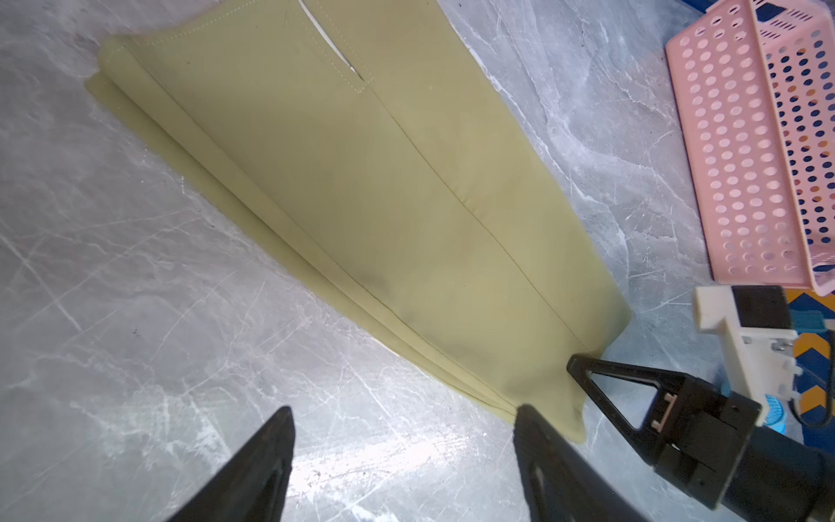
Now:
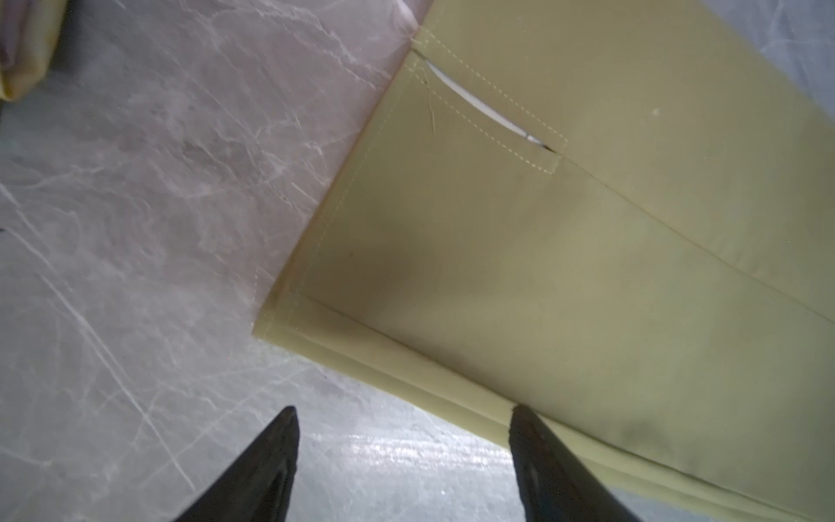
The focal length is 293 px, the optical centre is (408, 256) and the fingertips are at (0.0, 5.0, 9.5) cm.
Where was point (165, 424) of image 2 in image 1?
[48, 268]
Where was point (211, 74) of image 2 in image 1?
out of view
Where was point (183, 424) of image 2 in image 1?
[68, 268]
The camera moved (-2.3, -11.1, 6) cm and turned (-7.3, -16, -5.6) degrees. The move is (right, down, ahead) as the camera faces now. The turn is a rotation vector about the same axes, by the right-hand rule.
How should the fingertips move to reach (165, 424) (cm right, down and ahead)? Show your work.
In image 1: (48, 268)
Lens distortion: small
Without the rotation = (48, 268) rotated by (7.3, 16, 5.6) degrees = (204, 208)
Disparity in y = 208 − 424 = -216 px
Pixels from centre = 208 − 256 = -48 px
Depth = (focal length × move down − pixels from centre × move ahead) / disparity = (293 × (-11.1) − (-48) × 6) / (-216) = (-3252.3 − (-288)) / (-216) = -2964.3 / (-216) = 13.7 cm
Right of the camera ≈ -11.4 cm
Down from the camera ≈ 7.4 cm
From the fingertips = (right, down, depth) − fingertips = (-11.4, 7.4, 13.7) − (0.0, 5.0, 9.5) = (-11.4, 2.4, 4.2) cm
Would closing now pinch that exact spot? no
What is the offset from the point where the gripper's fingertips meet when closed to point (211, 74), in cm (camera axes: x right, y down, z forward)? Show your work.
In image 1: out of view, so can't triangulate
Depth by eye ≈ 13.9 cm
Right of the camera ≈ -9.4 cm
Down from the camera ≈ -8.1 cm
From the fingertips = (right, down, depth) − fingertips = (-9.4, -8.1, 13.9) − (0.0, 5.0, 9.5) = (-9.4, -13.1, 4.4) cm
Would closing now pinch that exact spot? no
